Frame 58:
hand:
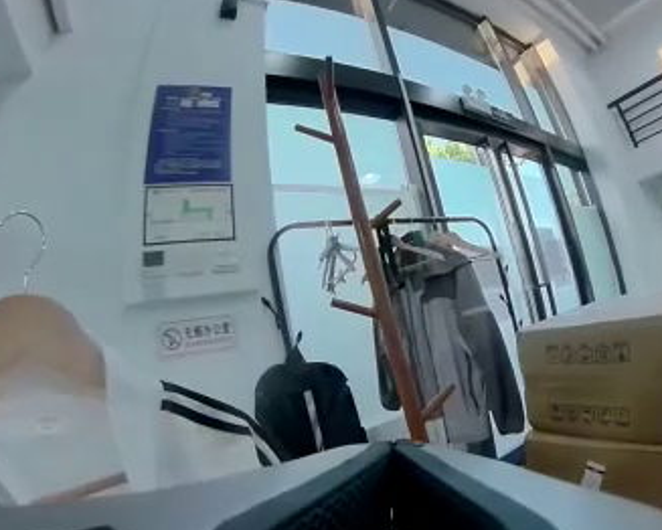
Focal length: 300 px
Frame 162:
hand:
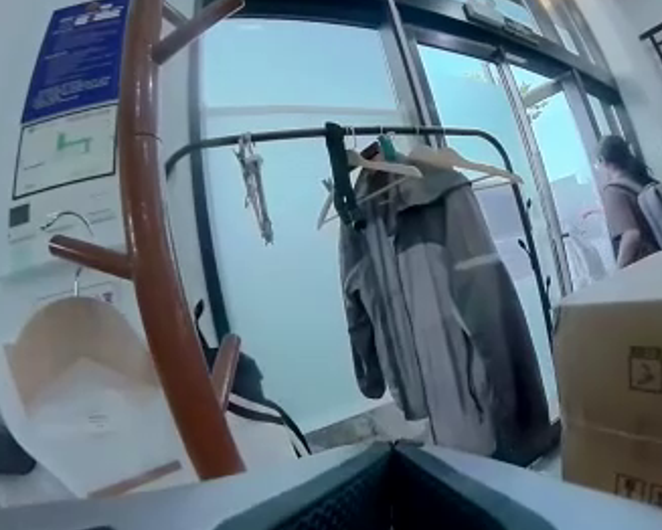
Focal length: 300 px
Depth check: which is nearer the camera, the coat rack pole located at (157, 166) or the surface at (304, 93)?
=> coat rack pole located at (157, 166)
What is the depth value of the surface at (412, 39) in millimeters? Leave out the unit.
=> 1394
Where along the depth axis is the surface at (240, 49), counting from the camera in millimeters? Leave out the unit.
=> 1226
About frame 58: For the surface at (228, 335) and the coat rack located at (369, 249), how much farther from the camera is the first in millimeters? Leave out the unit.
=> 406
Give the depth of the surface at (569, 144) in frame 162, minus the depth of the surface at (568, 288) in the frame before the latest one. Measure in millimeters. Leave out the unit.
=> -455
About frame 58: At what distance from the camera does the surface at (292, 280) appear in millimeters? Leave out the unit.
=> 1384
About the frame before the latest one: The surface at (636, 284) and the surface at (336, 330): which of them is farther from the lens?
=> surface at (636, 284)
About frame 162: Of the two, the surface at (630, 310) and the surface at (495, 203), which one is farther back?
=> surface at (495, 203)
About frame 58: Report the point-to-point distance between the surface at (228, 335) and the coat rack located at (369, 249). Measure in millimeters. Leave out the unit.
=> 631
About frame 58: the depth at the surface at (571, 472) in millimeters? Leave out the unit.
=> 434
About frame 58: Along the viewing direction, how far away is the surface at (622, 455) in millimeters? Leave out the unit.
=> 346
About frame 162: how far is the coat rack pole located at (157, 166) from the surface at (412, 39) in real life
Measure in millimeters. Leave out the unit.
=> 1724
